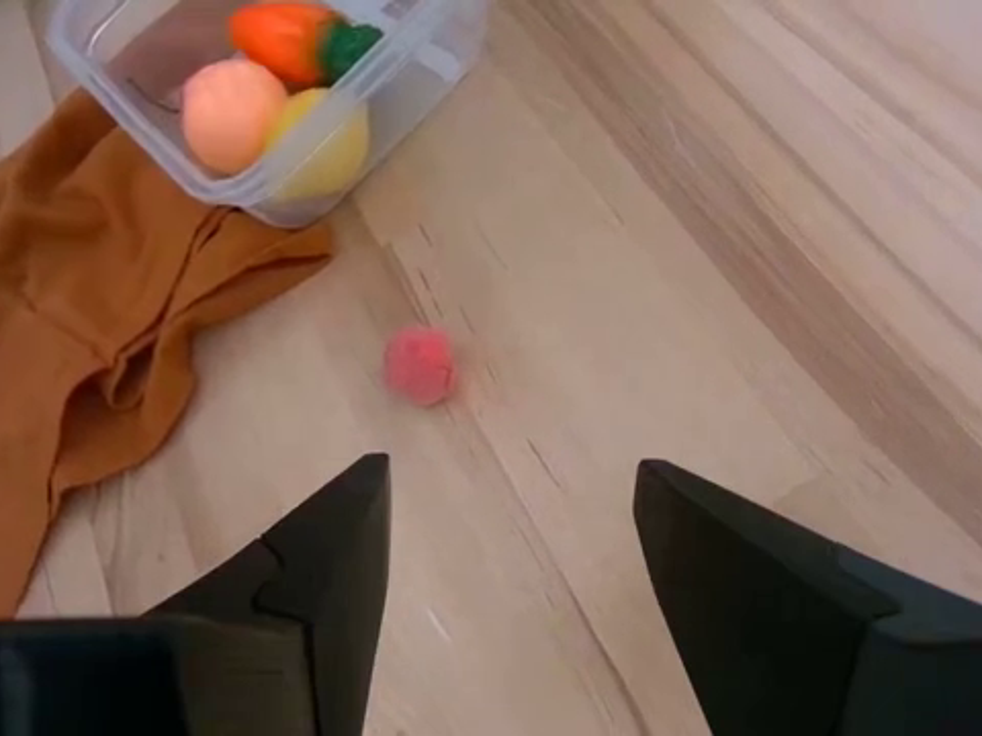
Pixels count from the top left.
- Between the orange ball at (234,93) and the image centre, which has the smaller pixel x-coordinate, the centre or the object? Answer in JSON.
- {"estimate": "the object"}
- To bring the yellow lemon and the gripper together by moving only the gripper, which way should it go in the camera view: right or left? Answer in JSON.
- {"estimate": "left"}
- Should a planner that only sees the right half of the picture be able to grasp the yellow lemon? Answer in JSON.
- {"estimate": "no"}
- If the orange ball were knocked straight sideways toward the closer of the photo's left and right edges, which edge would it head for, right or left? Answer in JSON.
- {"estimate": "left"}
